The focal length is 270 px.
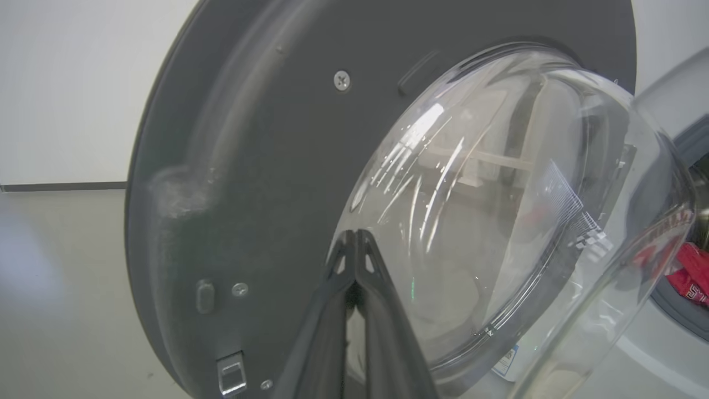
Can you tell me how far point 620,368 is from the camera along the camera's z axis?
0.40m

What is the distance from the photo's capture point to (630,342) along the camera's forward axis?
392 mm

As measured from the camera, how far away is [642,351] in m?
0.38
